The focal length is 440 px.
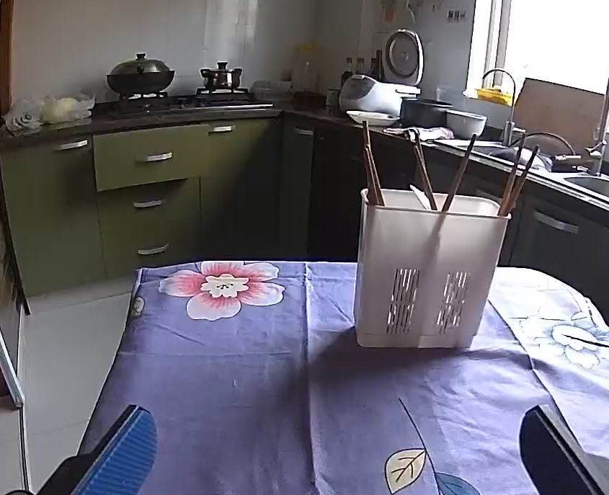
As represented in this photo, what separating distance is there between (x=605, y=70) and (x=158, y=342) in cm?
174.0

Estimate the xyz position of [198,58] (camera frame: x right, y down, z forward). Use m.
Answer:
(-0.591, -1.045, 2.247)

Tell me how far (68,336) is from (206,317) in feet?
4.748

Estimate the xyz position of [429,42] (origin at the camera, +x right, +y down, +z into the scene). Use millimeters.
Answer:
(568, -982, 1887)

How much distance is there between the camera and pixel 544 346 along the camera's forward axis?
47.0 cm

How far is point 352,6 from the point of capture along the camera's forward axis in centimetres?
218.6

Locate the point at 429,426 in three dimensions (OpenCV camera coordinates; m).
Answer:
(0.109, 0.157, 0.356)

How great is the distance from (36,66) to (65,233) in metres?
0.921

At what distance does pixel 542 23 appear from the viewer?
1.503m

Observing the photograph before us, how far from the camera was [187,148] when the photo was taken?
69.53 inches

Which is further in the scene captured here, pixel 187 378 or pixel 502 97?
pixel 502 97

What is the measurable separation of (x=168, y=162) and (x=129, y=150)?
176 mm

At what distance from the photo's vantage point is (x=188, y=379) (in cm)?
40.7

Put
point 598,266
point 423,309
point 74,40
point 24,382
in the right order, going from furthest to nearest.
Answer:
point 74,40
point 24,382
point 598,266
point 423,309

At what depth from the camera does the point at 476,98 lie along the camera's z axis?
173.0cm

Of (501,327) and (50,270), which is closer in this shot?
(501,327)

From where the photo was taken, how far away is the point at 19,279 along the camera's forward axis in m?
1.669

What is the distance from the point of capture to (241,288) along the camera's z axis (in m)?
0.578

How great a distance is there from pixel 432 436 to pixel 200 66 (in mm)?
2353

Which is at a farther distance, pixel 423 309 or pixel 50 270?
pixel 50 270

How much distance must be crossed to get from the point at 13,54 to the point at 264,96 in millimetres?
1427

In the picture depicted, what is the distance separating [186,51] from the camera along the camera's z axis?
219.4 cm

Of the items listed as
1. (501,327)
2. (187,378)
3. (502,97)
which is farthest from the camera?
(502,97)
